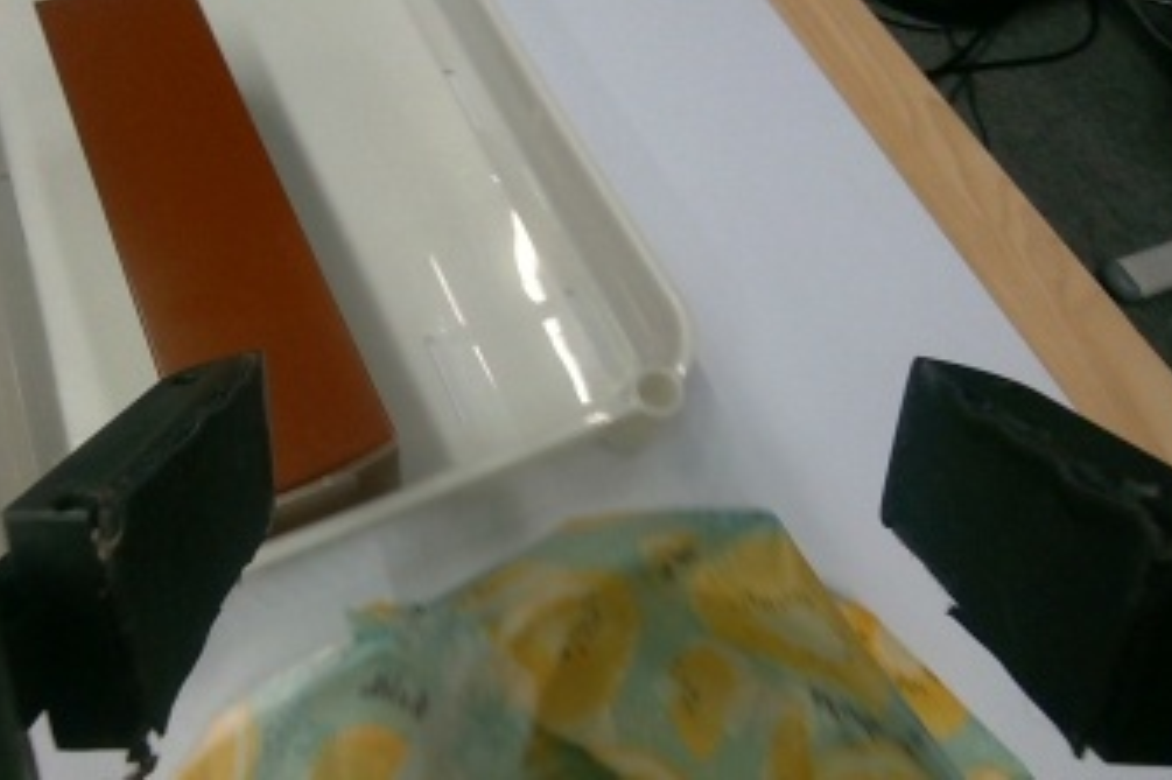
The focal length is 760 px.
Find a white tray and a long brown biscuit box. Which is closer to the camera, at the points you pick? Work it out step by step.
White tray: at (505, 299), depth ≈ 27.5 cm
Long brown biscuit box: at (229, 285), depth ≈ 20.3 cm
Compare the depths: 20.3 < 27.5
Closer to the camera: long brown biscuit box
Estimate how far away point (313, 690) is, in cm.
18.5
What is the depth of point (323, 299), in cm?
20.3
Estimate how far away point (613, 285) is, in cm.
26.7
